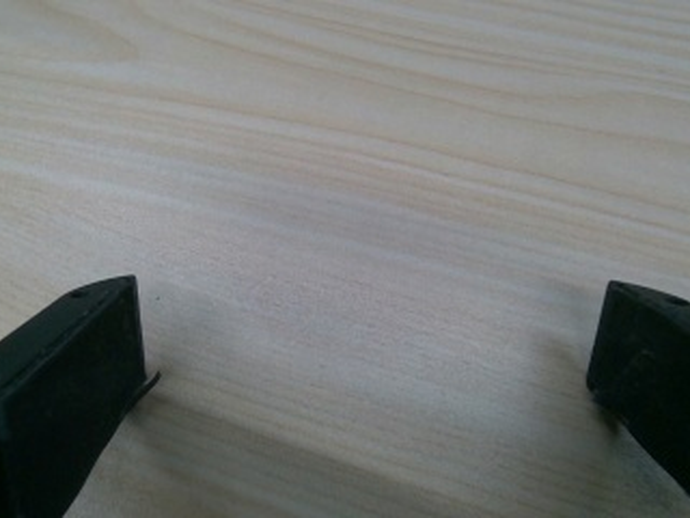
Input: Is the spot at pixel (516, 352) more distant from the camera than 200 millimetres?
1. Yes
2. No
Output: 2
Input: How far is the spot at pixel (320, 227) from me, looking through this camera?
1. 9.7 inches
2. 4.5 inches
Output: 2
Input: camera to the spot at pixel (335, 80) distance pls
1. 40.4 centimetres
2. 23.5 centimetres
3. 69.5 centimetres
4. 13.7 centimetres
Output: 4
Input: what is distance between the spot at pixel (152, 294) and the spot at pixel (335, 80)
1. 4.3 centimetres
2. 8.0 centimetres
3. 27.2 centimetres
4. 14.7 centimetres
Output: 2
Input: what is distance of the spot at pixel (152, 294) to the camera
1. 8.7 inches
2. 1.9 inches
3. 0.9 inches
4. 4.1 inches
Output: 4
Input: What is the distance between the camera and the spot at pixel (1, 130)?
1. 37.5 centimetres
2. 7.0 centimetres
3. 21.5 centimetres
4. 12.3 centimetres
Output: 4
